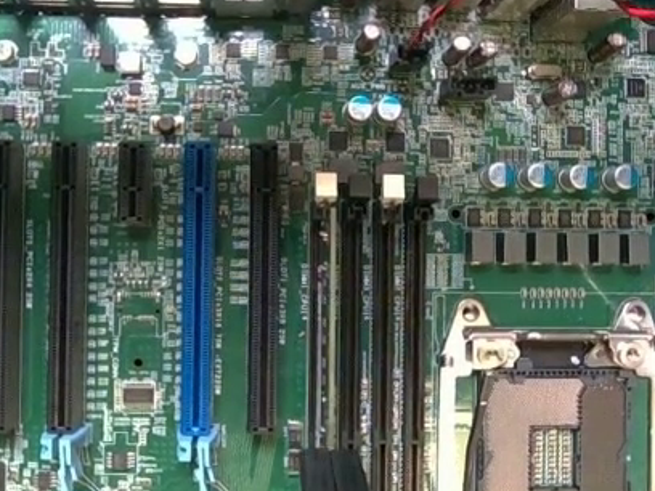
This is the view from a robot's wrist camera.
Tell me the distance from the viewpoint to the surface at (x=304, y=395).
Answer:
Estimated at 20.5 centimeters.
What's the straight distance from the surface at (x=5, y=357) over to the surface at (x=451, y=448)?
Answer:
Best guess: 14.4 centimeters.
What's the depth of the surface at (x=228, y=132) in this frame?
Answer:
The depth is 20.2 centimeters.
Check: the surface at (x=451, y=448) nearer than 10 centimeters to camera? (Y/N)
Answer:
N
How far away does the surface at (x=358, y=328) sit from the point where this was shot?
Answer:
Looks like 20.6 centimeters.
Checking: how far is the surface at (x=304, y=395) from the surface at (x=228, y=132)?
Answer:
approx 8.8 centimeters
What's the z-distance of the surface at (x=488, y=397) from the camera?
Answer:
Its depth is about 21.0 centimeters.
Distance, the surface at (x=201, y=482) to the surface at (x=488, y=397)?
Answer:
I'd say 9.5 centimeters.
